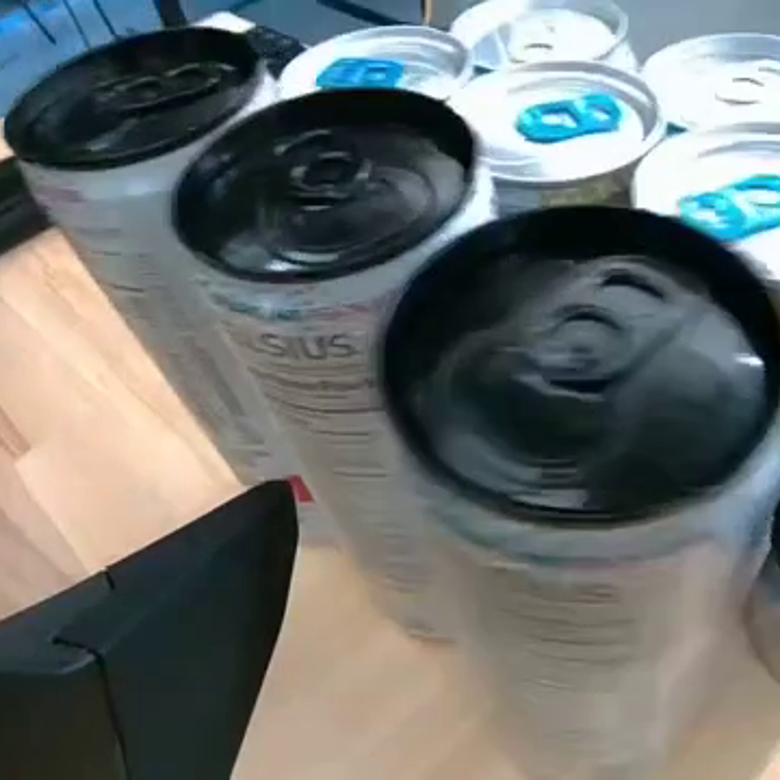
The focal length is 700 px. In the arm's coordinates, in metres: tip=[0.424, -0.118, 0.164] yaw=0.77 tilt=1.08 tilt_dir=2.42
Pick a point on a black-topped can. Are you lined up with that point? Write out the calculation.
Black-topped can: at (581, 378)
Where the gripper would land if it went straight down: (554, 508)
Offset right in the image: about 0.006 m
Offset up in the image: about 0.002 m
Image right, in the arm's axes = (cos(yaw), sin(yaw)) = (cos(0.77), sin(0.77)) = (0.718, 0.696)
Image up, in the arm's axes = (-sin(yaw), cos(yaw)) = (-0.696, 0.718)
Move = offset right * image right + offset up * image up = 0.006 * (0.718, 0.696) + 0.002 * (-0.696, 0.718) = (0.003, 0.006) m
Goal = tip + move = (0.424, -0.118) + (0.003, 0.006) = (0.427, -0.112) m
Distance to move = sqrt(0.003^2 + 0.006^2) = 0.007 m
Lined up (within 0.02 m)? 0.007 < 0.02, so yes
